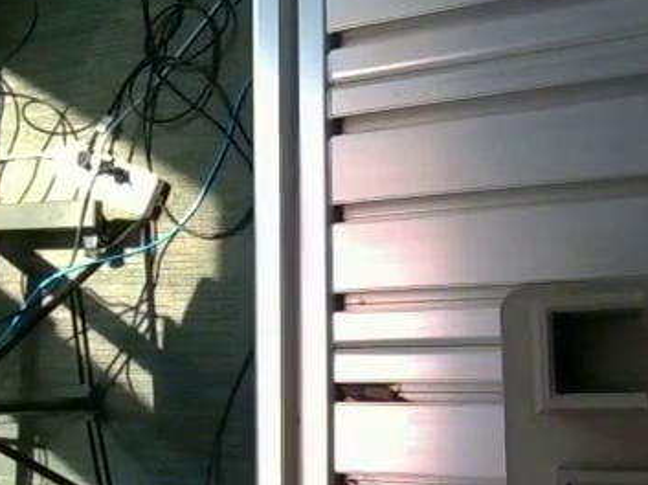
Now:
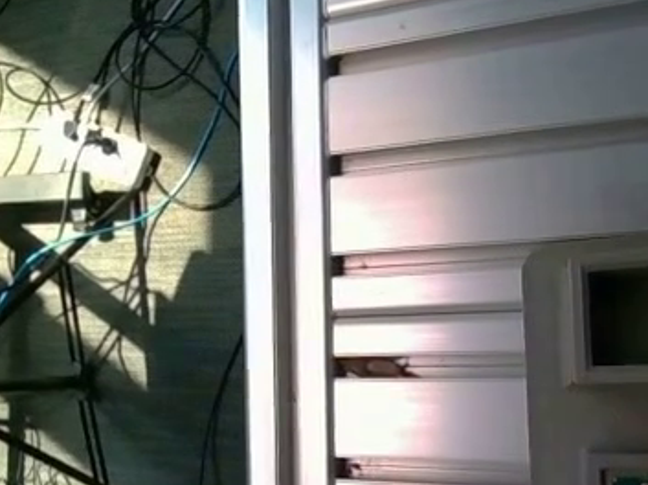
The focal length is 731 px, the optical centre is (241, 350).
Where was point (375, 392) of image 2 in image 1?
[372, 414]
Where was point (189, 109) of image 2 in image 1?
[199, 141]
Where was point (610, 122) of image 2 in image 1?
[576, 181]
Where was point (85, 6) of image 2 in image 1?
[100, 43]
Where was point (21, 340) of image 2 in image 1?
[31, 362]
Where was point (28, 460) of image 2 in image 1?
[36, 478]
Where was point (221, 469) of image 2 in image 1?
out of view
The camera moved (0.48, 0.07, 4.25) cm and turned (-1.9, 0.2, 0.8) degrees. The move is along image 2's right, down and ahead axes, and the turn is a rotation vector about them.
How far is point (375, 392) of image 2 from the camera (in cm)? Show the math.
Same point in image 1: (372, 414)
Lens distortion: small
Without the rotation = (372, 414) rotated by (1.9, -0.2, -0.8) degrees = (370, 388)
Parallax in x = 370 − 375 = -5 px, too small to triangulate
Depth by eye ≈ 33.6 cm
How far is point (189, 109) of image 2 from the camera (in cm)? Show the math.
Same point in image 1: (199, 141)
Lens distortion: small
Without the rotation = (199, 141) rotated by (1.9, -0.2, -0.8) degrees = (193, 115)
Parallax in y = 115 − 109 = 6 px, too small to triangulate
Depth by eye ≈ 133.8 cm
